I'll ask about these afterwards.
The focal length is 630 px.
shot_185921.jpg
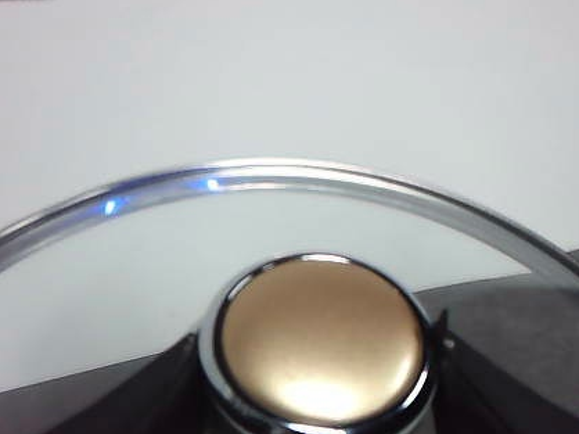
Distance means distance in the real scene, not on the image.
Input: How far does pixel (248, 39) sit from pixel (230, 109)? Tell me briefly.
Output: Estimated: 8.7 centimeters.
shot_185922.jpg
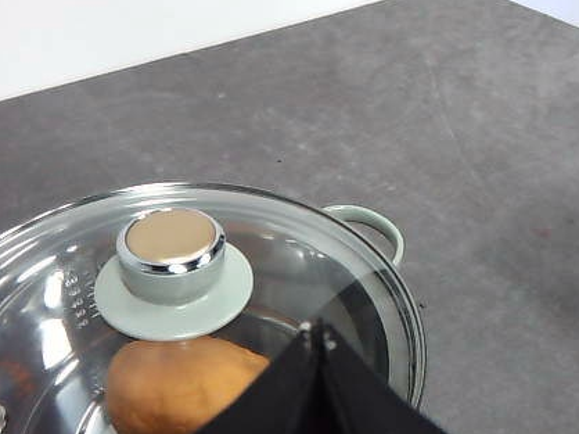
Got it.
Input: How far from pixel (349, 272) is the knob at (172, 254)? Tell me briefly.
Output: About 12.5 centimeters.
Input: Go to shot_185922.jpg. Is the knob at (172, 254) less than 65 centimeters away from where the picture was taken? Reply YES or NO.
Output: YES.
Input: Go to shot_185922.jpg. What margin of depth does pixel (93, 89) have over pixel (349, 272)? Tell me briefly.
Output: By about 41.6 centimeters.
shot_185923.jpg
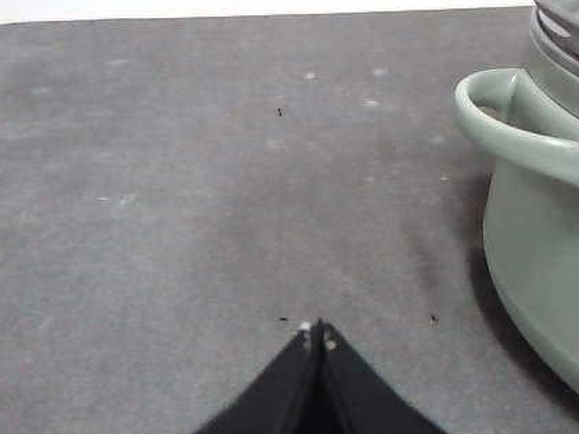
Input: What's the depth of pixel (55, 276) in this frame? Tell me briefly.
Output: Somewhere near 33.9 centimeters.
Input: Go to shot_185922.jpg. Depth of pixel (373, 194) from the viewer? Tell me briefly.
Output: Around 61.7 centimeters.
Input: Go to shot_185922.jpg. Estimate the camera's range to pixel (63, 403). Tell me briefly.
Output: Close to 35.2 centimeters.
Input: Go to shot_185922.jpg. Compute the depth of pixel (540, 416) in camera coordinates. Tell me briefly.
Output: 42.5 centimeters from the camera.
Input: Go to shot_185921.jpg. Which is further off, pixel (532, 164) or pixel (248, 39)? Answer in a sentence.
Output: Pixel (532, 164) is further away.
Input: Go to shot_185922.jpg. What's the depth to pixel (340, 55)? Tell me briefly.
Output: About 85.7 centimeters from the camera.
